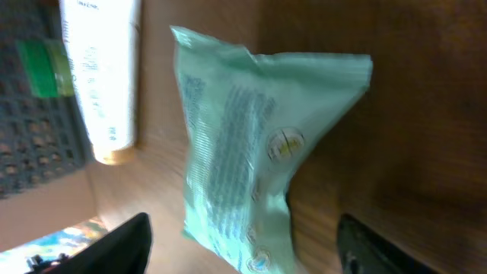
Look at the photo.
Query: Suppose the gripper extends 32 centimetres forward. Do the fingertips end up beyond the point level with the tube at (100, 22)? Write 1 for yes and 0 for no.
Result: 1
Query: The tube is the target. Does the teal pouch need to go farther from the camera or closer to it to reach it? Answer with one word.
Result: Farther
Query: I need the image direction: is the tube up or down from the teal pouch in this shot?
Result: Up
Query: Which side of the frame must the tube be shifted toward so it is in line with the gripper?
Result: Right
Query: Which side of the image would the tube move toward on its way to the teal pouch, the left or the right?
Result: Right
